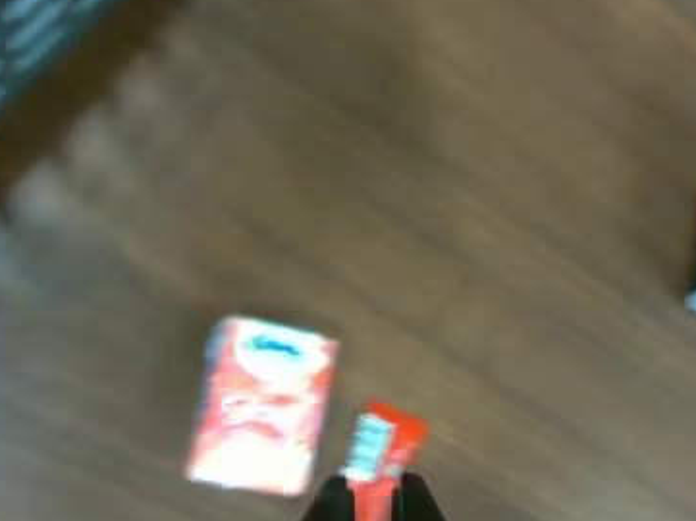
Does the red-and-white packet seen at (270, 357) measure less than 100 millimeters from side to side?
Yes

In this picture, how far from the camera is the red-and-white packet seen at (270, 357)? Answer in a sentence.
Seen from the camera, the red-and-white packet seen at (270, 357) lies at a depth of 29.1 centimeters.

